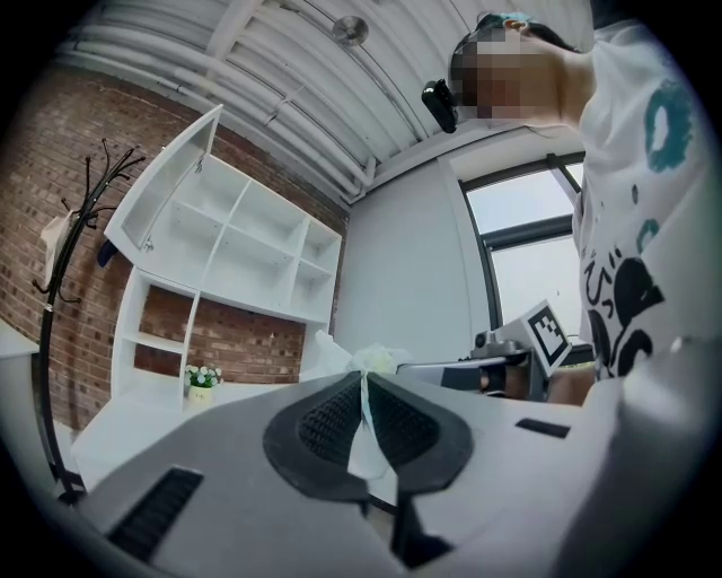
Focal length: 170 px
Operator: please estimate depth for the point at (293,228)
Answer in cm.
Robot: 111.3 cm.
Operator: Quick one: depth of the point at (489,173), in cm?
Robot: 118.6 cm.
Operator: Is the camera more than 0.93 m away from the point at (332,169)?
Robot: Yes.
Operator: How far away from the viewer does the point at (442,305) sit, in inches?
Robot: 36.4 in.
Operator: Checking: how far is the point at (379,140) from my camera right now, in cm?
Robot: 135.5 cm.
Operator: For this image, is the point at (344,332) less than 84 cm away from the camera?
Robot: No.
